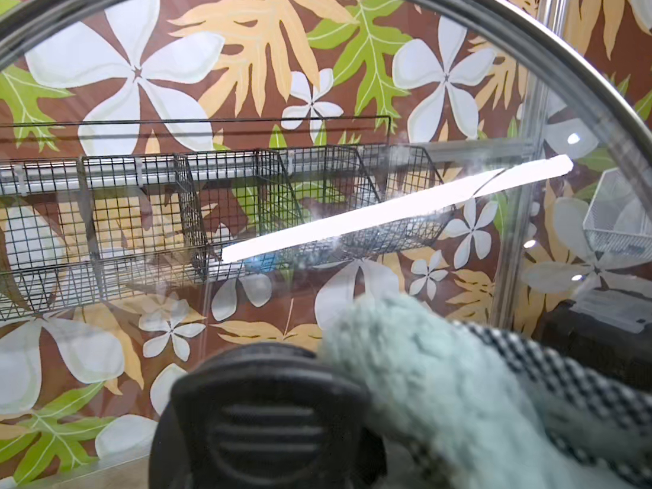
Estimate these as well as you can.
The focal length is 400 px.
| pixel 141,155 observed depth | 48 cm |
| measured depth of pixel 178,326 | 57 cm |
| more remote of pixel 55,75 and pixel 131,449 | Pixel 131,449 |
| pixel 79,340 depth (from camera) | 50 cm |
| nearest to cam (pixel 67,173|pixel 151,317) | Pixel 67,173 |
